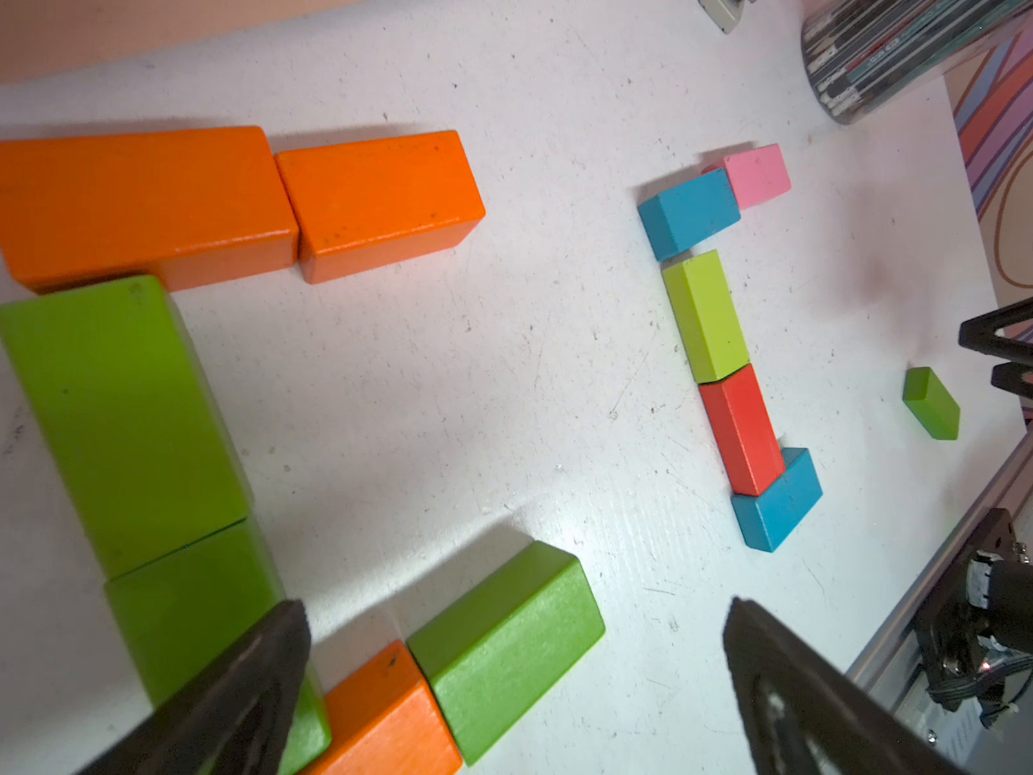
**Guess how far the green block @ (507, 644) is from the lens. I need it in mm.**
Estimated at 135 millimeters.

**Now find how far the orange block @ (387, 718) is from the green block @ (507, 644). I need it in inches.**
1.5 inches

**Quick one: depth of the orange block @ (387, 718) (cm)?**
Depth: 11.7 centimeters.

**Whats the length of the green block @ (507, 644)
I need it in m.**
around 0.059 meters

